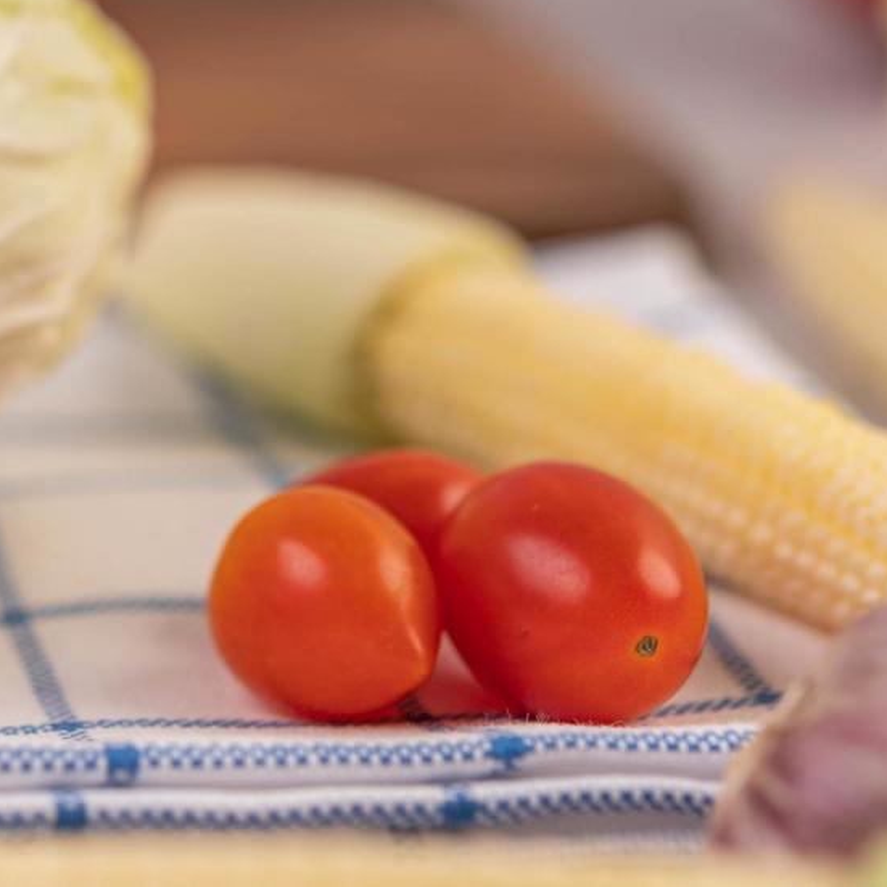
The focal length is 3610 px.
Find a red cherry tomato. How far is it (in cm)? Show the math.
Position in the image: (572, 594)
Edges: (457, 507), (683, 681)
Apparent size = √((683 - 457)² + (681 - 507)²) = 285 px
True size ≈ 2.7 cm
Depth = focal length · true size / apparent size = 3610 · 2.7 / 285 = 34.2 cm
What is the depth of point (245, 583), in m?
0.34
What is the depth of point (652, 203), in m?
0.50
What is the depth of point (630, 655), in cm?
33.8
